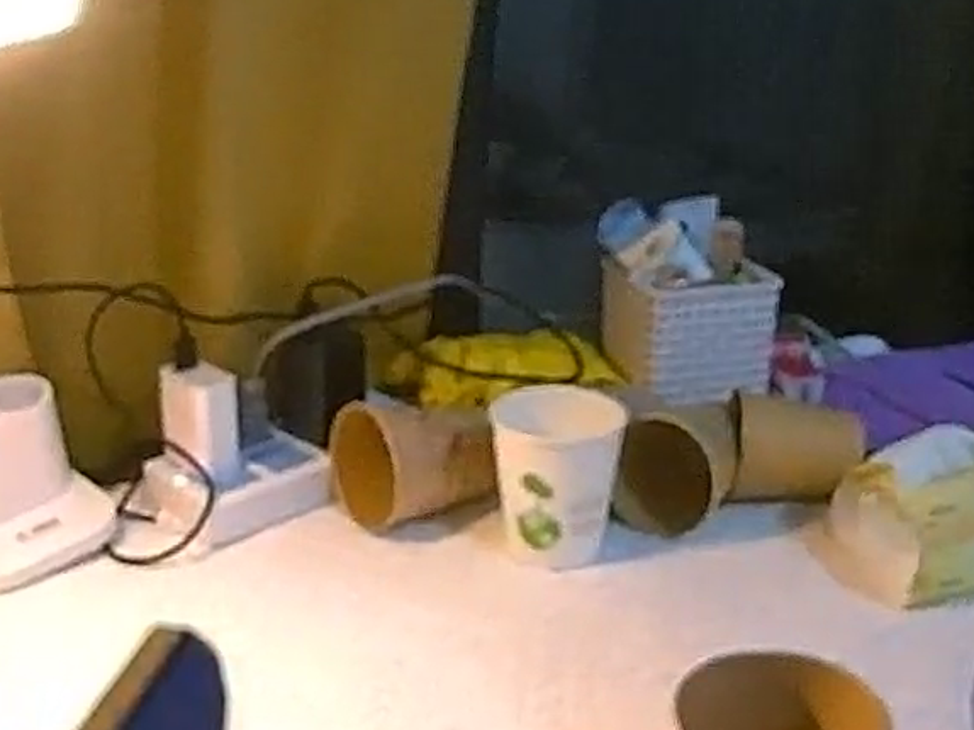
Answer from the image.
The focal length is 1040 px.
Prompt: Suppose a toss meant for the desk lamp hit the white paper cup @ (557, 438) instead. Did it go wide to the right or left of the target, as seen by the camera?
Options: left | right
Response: right

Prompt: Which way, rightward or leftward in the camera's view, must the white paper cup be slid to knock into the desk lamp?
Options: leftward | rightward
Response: leftward

